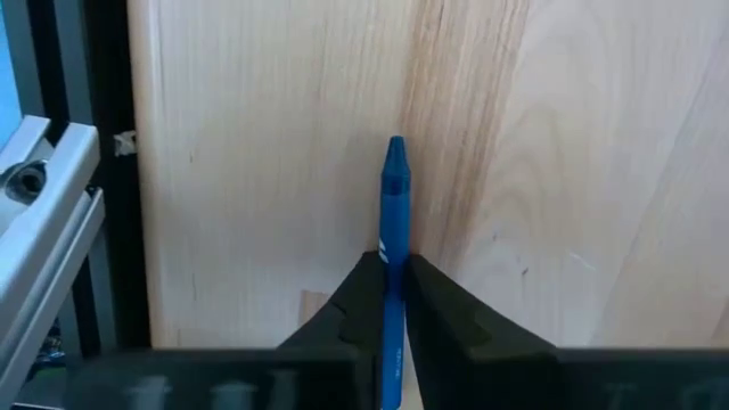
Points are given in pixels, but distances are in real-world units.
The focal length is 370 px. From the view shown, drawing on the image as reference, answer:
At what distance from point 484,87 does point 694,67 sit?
46 millimetres

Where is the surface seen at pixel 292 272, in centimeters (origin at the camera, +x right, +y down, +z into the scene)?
(-2.1, 1.9, 10.7)

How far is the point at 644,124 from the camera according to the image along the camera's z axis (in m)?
0.088

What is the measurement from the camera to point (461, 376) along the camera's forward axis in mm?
63

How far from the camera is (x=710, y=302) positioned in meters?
0.103

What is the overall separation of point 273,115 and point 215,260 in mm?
46

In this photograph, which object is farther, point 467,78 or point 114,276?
point 114,276

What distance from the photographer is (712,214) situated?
0.310ft

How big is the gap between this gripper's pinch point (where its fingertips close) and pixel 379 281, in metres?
0.027

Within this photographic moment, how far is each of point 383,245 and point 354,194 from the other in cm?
1.5

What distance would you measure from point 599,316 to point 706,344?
1.32 inches

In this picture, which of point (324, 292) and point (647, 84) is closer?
point (647, 84)

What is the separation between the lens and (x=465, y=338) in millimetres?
61

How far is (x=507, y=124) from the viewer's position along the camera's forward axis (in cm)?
9.0

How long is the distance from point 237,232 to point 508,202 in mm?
74

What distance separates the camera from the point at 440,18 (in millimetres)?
83

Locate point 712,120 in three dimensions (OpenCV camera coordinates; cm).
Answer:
(8.2, -2.0, 8.7)

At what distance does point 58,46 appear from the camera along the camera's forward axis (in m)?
0.089

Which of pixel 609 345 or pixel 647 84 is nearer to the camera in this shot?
pixel 647 84

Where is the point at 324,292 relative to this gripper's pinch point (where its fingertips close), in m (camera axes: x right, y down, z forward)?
(-0.022, 0.007, 0.000)

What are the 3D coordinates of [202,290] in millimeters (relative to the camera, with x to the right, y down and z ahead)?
(-49, 26, 111)

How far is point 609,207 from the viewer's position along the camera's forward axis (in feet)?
0.313

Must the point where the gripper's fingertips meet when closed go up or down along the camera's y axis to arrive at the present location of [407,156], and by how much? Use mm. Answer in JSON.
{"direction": "up", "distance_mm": 31}

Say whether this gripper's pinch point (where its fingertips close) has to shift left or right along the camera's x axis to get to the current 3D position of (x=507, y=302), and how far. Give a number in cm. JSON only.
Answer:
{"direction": "right", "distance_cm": 3.1}
